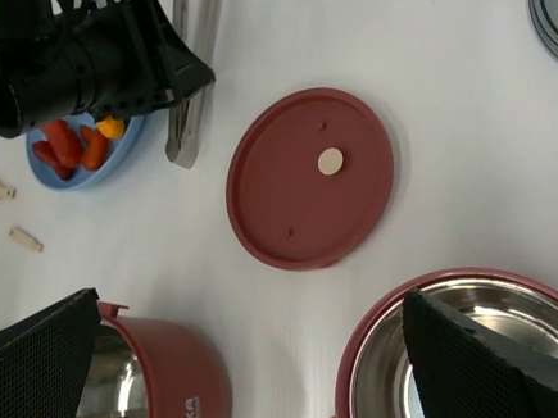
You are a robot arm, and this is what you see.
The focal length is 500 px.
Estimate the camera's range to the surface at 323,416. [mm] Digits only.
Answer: 350
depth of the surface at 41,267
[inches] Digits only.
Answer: 22.1
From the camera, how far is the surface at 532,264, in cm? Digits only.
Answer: 30.6
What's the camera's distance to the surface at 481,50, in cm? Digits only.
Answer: 35.6
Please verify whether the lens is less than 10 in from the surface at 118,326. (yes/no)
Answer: no
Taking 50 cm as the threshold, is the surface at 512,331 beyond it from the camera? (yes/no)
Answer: no
